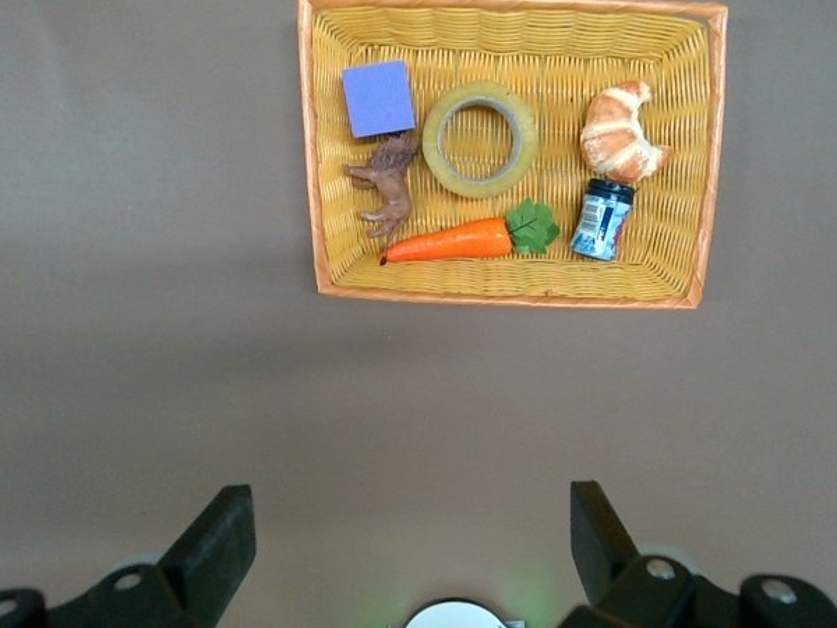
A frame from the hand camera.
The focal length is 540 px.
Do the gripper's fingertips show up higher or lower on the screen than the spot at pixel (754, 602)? Higher
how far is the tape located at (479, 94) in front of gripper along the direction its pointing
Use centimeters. 39.0 cm
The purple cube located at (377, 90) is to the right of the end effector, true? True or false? False
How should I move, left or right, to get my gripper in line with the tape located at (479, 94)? Right
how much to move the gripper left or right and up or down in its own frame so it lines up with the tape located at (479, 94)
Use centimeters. 4.3 cm to the right / 21.3 cm up
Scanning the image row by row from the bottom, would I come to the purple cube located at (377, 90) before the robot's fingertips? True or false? False
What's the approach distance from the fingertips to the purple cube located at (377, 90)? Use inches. 14.2 in
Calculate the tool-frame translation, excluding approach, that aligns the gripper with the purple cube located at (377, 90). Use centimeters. 5.3 cm to the left / 20.9 cm up
